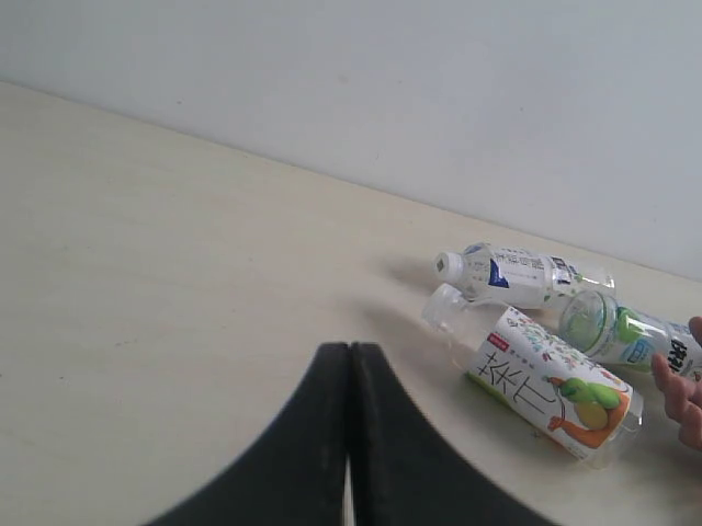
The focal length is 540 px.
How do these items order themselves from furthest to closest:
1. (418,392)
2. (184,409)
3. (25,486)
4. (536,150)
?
1. (536,150)
2. (418,392)
3. (184,409)
4. (25,486)

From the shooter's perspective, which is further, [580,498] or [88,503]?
[580,498]

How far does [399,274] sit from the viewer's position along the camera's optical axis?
21.32 inches

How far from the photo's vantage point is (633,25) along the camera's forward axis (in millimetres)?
604

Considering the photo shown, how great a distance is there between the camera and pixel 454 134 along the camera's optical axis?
2.176ft

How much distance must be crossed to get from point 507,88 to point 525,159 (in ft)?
0.33

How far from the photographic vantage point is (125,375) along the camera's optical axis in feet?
1.09

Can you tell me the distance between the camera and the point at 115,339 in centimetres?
35.4

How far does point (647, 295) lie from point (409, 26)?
452 millimetres

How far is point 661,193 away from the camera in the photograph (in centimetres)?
71.9

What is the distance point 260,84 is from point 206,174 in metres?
0.12

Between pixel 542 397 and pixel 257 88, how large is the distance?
1.450 feet

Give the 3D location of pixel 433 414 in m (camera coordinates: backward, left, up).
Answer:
(-0.391, -0.061, -0.127)

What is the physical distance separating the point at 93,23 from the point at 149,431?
46.0cm

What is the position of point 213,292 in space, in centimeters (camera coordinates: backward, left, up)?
(-42.5, 10.7, -4.2)

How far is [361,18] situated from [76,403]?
0.46 metres

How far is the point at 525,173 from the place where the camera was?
697mm

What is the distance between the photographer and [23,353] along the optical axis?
1.060 feet

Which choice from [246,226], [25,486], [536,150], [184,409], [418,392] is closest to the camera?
[25,486]

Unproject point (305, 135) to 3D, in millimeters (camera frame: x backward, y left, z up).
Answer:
(-655, 53, 126)

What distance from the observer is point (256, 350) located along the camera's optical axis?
1.269ft

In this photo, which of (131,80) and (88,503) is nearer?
(88,503)

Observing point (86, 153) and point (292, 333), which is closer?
point (292, 333)
